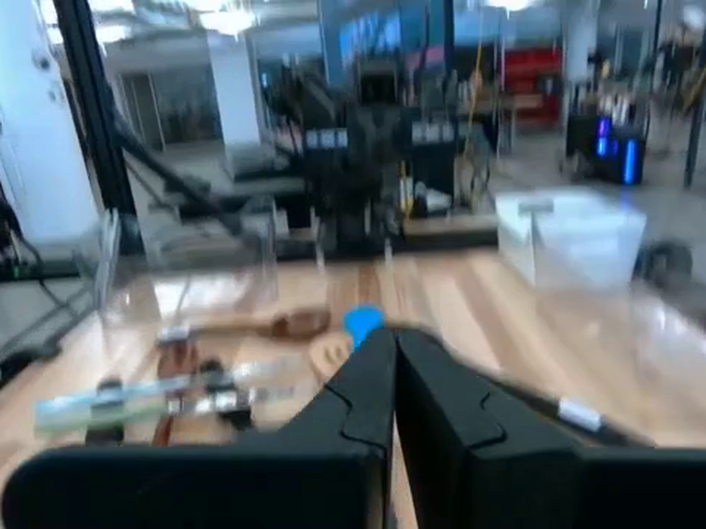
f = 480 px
Along the camera's viewing axis, pixel (436, 56) is 950 mm out.
Between pixel (249, 388) and pixel (143, 94), the nearer to the camera turns out to be pixel (249, 388).
Of pixel (174, 102) and pixel (181, 422), the lower depth value goes to pixel (181, 422).
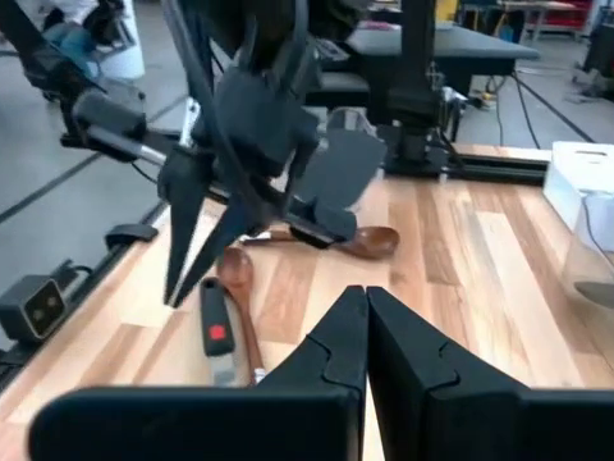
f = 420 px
Along the camera's viewing axis, pixel (96, 124) is 244 mm out.
Between pixel (562, 44) and pixel (111, 188), the nearer to the camera turns out to be pixel (111, 188).
Of pixel (496, 163) and pixel (505, 208), the lower depth value goes to pixel (505, 208).
